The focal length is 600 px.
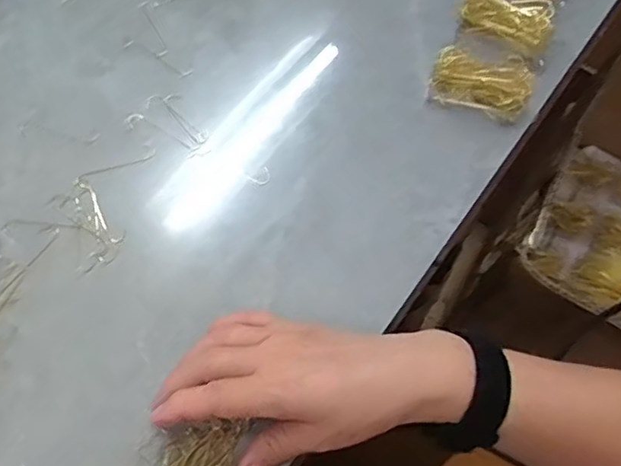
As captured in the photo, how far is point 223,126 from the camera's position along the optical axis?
470 millimetres

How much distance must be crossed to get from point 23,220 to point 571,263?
0.614 m

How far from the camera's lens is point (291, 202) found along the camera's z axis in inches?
17.44

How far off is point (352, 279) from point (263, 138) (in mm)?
131

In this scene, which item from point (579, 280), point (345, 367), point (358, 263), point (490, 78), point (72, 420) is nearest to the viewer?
point (345, 367)

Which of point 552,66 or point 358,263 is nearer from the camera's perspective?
point 358,263

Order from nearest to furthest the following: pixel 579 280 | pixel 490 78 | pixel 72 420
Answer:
pixel 72 420 → pixel 490 78 → pixel 579 280

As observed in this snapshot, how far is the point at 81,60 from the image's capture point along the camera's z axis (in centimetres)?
50.1

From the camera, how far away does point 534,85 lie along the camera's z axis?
0.486m

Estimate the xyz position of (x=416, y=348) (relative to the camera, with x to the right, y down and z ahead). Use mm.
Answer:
(60, 67, 350)

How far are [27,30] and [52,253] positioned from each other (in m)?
0.231

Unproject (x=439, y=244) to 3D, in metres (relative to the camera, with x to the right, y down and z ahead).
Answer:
(0.089, 0.008, 0.430)

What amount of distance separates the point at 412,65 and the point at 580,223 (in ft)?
1.238

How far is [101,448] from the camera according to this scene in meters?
0.359

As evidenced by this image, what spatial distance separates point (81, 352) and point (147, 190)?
0.425 ft

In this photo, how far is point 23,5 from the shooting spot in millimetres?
532

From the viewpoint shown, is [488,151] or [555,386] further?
[488,151]

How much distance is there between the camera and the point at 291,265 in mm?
424

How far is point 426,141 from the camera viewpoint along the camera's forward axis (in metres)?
0.474

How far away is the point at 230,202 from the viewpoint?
0.437 m

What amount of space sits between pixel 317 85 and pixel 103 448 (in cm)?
31.2

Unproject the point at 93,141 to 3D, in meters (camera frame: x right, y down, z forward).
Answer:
(-0.173, -0.073, 0.464)

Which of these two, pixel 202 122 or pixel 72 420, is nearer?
pixel 72 420
